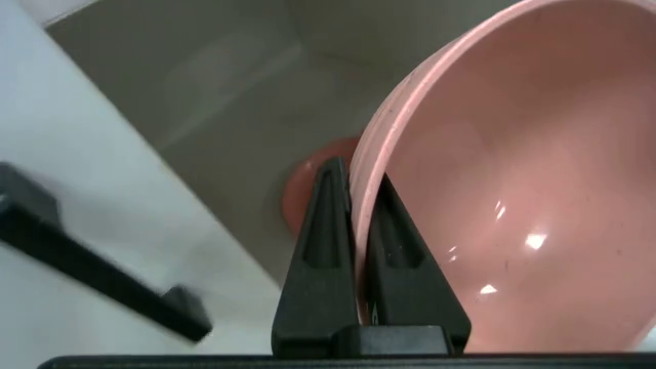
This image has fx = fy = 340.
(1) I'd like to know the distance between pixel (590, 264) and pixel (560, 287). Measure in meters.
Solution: Roughly 0.018 meters.
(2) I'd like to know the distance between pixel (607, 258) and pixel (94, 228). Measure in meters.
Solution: Roughly 0.229 meters.
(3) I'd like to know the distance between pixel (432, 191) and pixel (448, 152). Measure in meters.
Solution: Roughly 0.020 meters.
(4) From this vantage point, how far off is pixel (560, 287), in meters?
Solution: 0.165 meters from the camera.
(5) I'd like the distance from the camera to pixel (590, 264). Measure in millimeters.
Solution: Looks like 163 millimeters.
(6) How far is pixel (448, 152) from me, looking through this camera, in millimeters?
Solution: 156 millimeters.
